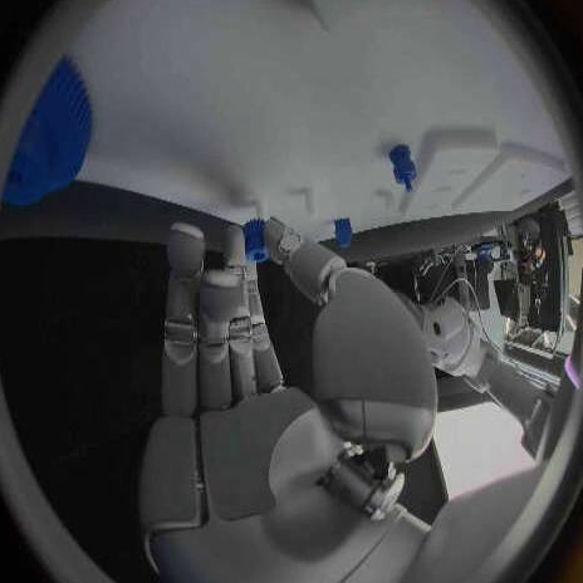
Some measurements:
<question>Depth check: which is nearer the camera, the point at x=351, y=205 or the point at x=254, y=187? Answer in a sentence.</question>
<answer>From the camera's viewpoint, the closer of the point at x=351, y=205 and the point at x=254, y=187 is the point at x=254, y=187.</answer>
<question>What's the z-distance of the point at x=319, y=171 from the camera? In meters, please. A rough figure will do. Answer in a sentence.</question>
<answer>The distance between the lens and the point at x=319, y=171 is 0.10 metres.</answer>
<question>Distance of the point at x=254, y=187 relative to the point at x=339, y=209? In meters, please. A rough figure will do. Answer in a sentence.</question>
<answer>The actual distance between the point at x=339, y=209 and the point at x=254, y=187 is close to 0.09 metres.</answer>
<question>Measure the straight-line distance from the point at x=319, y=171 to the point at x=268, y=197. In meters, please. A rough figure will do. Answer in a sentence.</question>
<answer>From the point at x=319, y=171 to the point at x=268, y=197 it is 0.04 metres.</answer>
